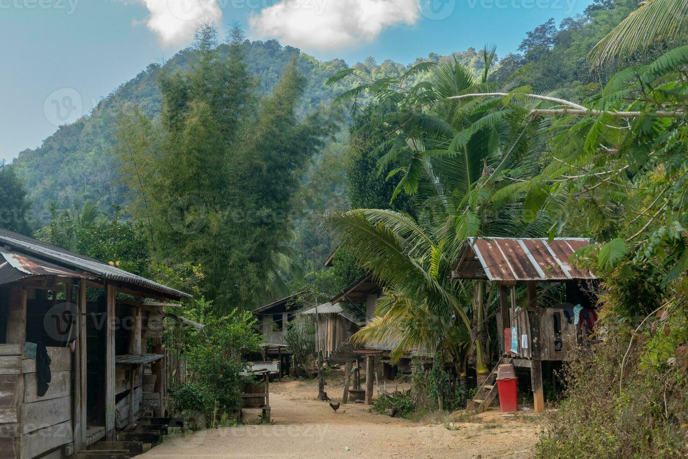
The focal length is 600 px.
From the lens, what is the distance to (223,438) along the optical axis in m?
10.1

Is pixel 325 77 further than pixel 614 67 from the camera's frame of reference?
Yes

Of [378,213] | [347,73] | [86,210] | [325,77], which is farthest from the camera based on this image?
[325,77]

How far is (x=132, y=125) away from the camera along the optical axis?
56.5 feet

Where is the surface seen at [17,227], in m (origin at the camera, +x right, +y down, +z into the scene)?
(-15.02, -0.10, 27.77)

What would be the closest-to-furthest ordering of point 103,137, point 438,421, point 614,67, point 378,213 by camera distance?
point 438,421
point 378,213
point 614,67
point 103,137

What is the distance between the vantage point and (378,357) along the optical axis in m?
20.1

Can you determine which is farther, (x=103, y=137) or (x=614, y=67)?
(x=103, y=137)

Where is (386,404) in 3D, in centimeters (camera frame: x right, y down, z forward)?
(113, 463, 1598)

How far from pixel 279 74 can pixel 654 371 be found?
68699mm

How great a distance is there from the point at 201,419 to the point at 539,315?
6.92m

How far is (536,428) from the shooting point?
889cm

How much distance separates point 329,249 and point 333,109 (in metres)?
20.1

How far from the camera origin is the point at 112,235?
54.8 ft

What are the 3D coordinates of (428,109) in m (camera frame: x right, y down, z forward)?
(1.01, -1.43, 7.24)

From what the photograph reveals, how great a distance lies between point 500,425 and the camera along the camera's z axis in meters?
9.59

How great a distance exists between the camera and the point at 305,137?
61.6ft

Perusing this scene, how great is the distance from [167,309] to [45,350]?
698 centimetres

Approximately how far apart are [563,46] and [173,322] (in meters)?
28.9

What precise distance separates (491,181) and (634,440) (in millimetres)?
2490

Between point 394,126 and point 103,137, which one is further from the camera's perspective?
point 103,137

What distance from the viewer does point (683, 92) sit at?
409cm

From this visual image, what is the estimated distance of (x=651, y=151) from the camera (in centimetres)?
434
